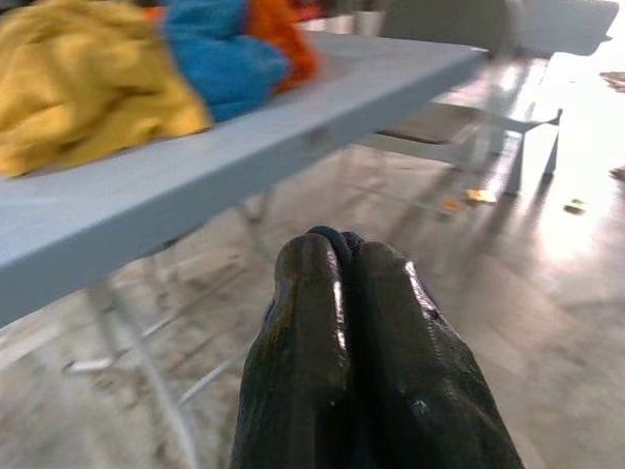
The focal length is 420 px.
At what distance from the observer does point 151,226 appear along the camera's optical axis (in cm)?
32.7

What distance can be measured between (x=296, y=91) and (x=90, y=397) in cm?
84.4

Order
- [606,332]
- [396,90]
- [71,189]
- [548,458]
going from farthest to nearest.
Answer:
1. [606,332]
2. [548,458]
3. [396,90]
4. [71,189]

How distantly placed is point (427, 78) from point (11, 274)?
492mm

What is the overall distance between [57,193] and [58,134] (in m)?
0.06

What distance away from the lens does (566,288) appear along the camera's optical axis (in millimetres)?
1117

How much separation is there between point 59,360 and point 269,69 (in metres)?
0.95

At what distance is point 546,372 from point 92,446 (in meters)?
0.98

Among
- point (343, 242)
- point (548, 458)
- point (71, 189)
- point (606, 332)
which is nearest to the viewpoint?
point (343, 242)

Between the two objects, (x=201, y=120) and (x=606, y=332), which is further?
(x=606, y=332)

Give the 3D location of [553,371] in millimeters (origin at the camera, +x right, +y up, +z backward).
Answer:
(533, -303, -930)

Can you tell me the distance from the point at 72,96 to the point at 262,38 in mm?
222

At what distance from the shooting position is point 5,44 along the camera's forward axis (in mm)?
373

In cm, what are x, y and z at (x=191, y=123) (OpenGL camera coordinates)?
(-11.5, 10.6, -40.3)

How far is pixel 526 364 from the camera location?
944mm

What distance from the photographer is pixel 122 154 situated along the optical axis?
381 mm

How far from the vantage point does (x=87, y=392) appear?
0.95 m

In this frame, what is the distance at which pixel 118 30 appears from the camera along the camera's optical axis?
0.40 meters

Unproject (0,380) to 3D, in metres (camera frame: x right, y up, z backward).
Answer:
(-0.736, -0.344, -0.996)

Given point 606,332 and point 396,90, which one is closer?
point 396,90

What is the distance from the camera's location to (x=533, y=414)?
0.86m

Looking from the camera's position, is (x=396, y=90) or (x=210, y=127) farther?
(x=396, y=90)

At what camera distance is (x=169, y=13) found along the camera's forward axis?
44.3 centimetres
